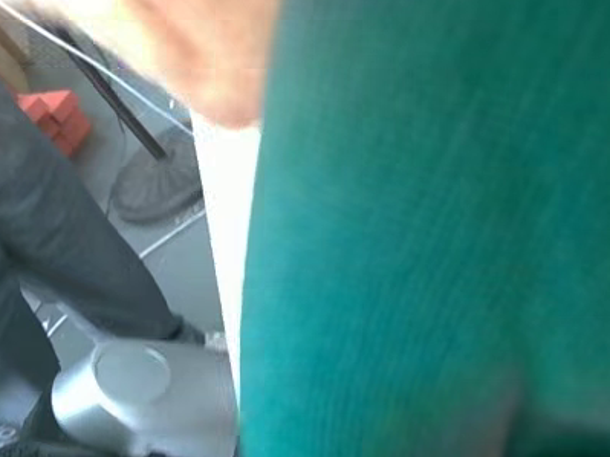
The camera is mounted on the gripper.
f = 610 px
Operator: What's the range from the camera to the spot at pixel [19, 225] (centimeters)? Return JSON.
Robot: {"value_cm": 79.0}
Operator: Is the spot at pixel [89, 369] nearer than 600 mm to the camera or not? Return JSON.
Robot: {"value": true}
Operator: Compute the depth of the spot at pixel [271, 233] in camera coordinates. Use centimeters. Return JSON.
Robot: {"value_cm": 5.4}
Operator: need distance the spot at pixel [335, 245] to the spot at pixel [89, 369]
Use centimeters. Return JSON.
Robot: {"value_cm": 41.0}
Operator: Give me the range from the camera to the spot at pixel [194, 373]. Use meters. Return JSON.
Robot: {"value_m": 0.452}
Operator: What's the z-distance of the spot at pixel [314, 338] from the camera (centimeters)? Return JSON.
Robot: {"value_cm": 5.4}
